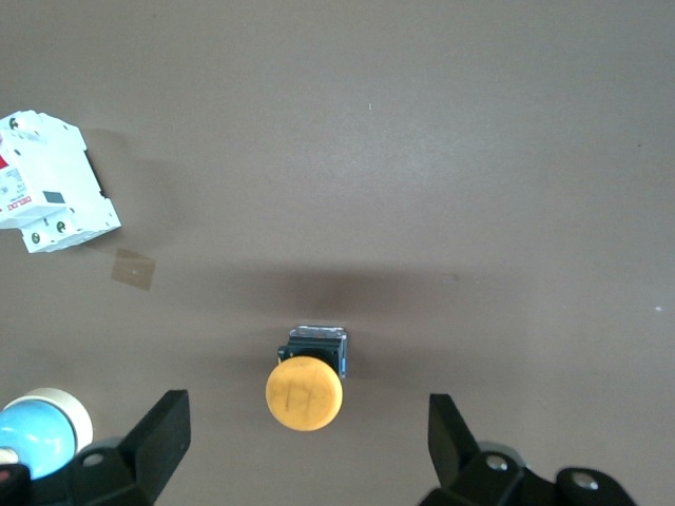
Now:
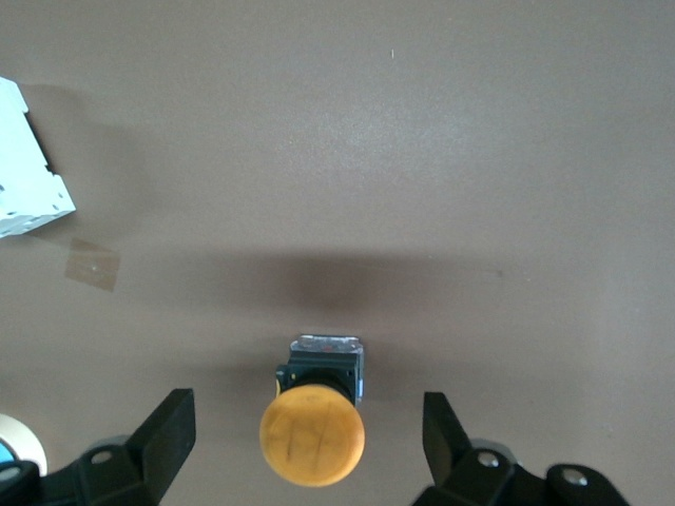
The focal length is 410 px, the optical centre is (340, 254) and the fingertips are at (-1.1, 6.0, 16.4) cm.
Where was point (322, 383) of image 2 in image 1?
[312, 355]
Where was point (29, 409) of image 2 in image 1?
[79, 385]
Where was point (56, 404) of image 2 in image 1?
[101, 381]
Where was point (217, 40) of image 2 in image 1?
[234, 95]
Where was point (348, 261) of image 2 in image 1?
[335, 268]
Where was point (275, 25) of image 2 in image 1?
[279, 84]
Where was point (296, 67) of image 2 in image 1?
[295, 116]
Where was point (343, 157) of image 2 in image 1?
[331, 186]
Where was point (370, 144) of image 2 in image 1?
[353, 176]
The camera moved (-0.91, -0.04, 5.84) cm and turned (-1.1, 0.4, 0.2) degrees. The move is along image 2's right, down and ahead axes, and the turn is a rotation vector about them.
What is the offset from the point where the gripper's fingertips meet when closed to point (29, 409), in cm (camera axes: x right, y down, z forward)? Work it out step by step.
In image 1: (79, 385)
Lens distortion: small
Without the rotation = (79, 385) rotated by (1.1, -0.4, -0.2) degrees = (77, 378)
Parallax in x = 77 - 29 = 48 px
Pixels from centre = 77 - 340 = -263 px
Depth = (focal length × move right - pixels from centre × move ahead) / parallax = (410 × (-0.91) - (-263) × 5.84) / 48 = (-373.1 - (-1535.92)) / 48 = 1162.82 / 48 = 24.2 cm
Right of the camera ≈ -18.6 cm
Down from the camera ≈ 9.3 cm
Offset = (right, down, depth) - fingertips = (-18.6, 9.3, 24.2) - (-1.1, 6.0, 16.4) = (-17.5, 3.3, 7.8) cm
Between the fingers? no
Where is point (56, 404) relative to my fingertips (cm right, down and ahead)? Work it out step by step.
In image 1: (101, 381)
Lens distortion: small
Without the rotation = (101, 381) rotated by (1.1, -0.4, -0.2) degrees = (99, 374)
Parallax in x = 99 - 56 = 43 px
Pixels from centre = 99 - 340 = -241 px
Depth = (focal length × move right - pixels from centre × move ahead) / parallax = (410 × (-0.91) - (-241) × 5.84) / 43 = (-373.1 - (-1407.44)) / 43 = 1034.34 / 43 = 24.1 cm
Right of the camera ≈ -16.9 cm
Down from the camera ≈ 9.0 cm
Offset = (right, down, depth) - fingertips = (-16.9, 9.0, 24.1) - (-1.1, 6.0, 16.4) = (-15.8, 3.0, 7.7) cm
Between the fingers? no
